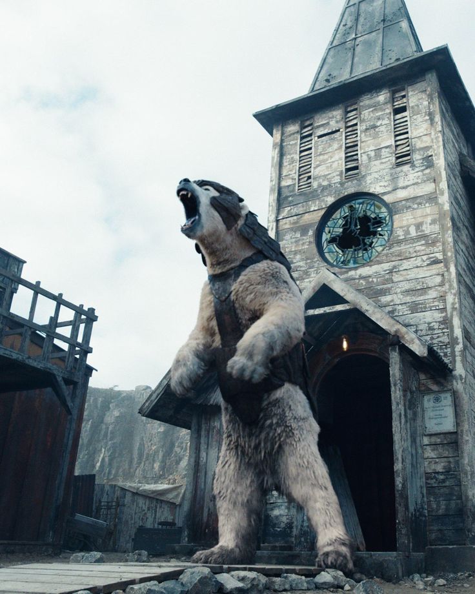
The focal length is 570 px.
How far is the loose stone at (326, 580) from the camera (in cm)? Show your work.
Endpoints: (313, 581), (335, 581)
Real size ≈ 13.8 cm
Apparent size = 335 - 313 = 22 px
Depth = focal length * real size / apparent size = 570 * 13.8 / 22 = 357.5 cm
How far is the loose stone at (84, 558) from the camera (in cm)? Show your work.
Endpoints: (69, 558), (104, 557)
Real size ≈ 37.6 cm
Apparent size = sqrt((104 - 69)^2 + (558 - 557)^2) = 35 px
Depth = focal length * real size / apparent size = 570 * 37.6 / 35 = 612.3 cm
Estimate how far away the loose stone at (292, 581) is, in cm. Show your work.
Endpoints: (281, 578), (306, 578)
Real size ≈ 15.0 cm
Apparent size = 306 - 281 = 25 px
Depth = focal length * real size / apparent size = 570 * 15.0 / 25 = 342.0 cm
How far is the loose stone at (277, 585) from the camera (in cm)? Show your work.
Endpoints: (268, 584), (289, 584)
Real size ≈ 12.8 cm
Apparent size = 289 - 268 = 21 px
Depth = focal length * real size / apparent size = 570 * 12.8 / 21 = 347.4 cm
